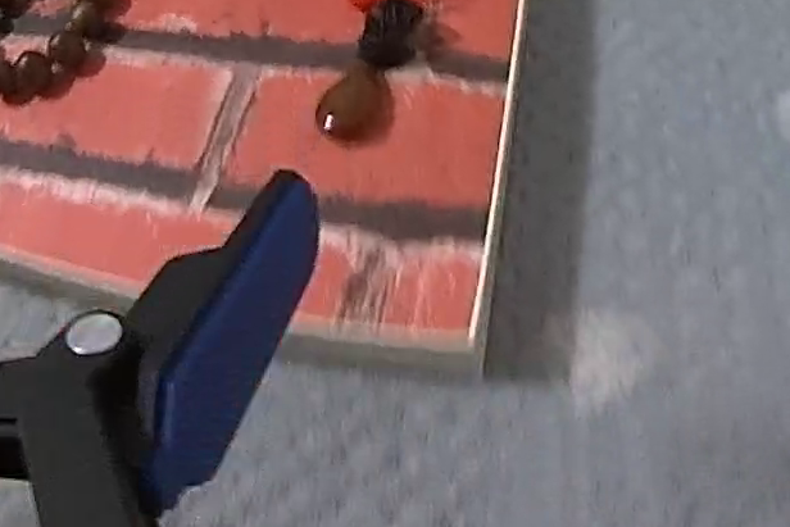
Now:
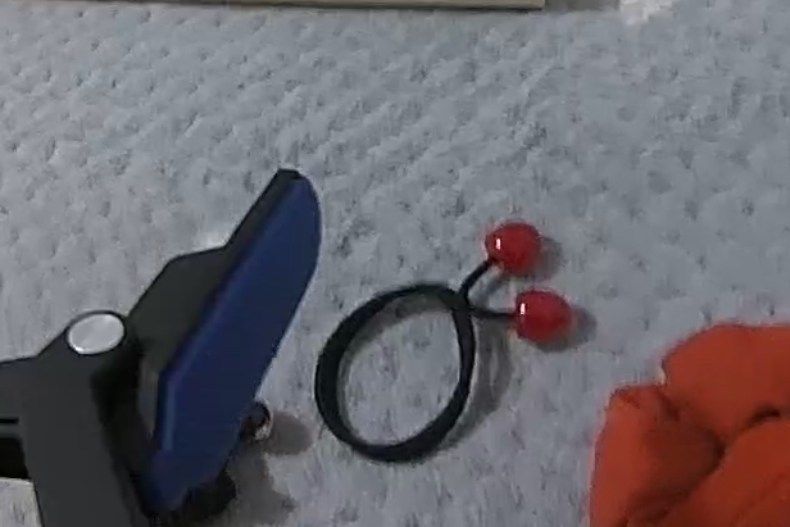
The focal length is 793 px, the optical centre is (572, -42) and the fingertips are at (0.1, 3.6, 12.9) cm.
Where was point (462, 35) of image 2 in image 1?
[388, 406]
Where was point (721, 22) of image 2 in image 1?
[684, 417]
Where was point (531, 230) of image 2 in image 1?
out of view
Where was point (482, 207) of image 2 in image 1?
out of view
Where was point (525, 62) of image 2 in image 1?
[455, 453]
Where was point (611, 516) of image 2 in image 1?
out of view
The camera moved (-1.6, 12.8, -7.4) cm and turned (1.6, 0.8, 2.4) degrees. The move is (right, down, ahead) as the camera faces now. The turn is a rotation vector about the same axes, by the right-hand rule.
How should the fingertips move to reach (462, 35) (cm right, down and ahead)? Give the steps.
Match in image 1: (388, 406)
Lens distortion: too large to triangulate
Depth: about 29.4 cm
Right of the camera = (x - centre x) * depth / focal length = (462 - 572) * 29.4 / 793 = -4.1 cm
Down from the camera = (y - centre y) * depth / focal length = (35 - (-42)) * 29.4 / 793 = 2.9 cm
Offset = (right, down, depth) - fingertips = (-4.1, 2.9, 29.4) - (0.1, 3.6, 12.9) = (-4.2, -0.7, 16.5) cm
Between the fingers? no
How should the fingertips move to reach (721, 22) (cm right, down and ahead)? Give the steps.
Match in image 1: (684, 417)
Lens distortion: too large to triangulate
Depth: about 29.4 cm
Right of the camera = (x - centre x) * depth / focal length = (721 - 572) * 29.4 / 793 = 5.5 cm
Down from the camera = (y - centre y) * depth / focal length = (22 - (-42)) * 29.4 / 793 = 2.4 cm
Offset = (right, down, depth) - fingertips = (5.5, 2.4, 29.4) - (0.1, 3.6, 12.9) = (5.4, -1.2, 16.5) cm
Between the fingers? no
